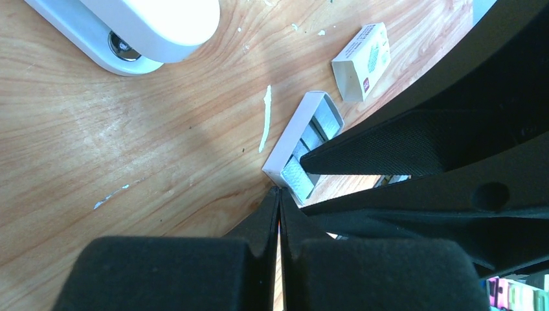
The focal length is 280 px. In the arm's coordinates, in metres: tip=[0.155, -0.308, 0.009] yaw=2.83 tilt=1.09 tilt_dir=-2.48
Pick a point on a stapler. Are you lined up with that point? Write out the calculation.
Stapler: pixel (134, 35)
Spot straight below the gripper: (278, 193)
Gap right in the image ≈ -0.084 m
Gap up in the image ≈ 0.051 m
Image right, in the arm's axes = (cos(yaw), sin(yaw)) = (cos(2.83), sin(2.83)) = (-0.952, 0.307)
Image up, in the arm's axes = (-sin(yaw), cos(yaw)) = (-0.307, -0.952)
Move = gap right × image right + gap up × image up = -0.084 × (-0.952, 0.307) + 0.051 × (-0.307, -0.952) = (0.064, -0.074) m
Target = tip + move = (0.155, -0.308) + (0.064, -0.074) = (0.219, -0.382) m
Length of the move = √(0.064² + (-0.074)²) = 0.098 m
Lined up (within 0.02 m)? 0.098 ≥ 0.02, so no
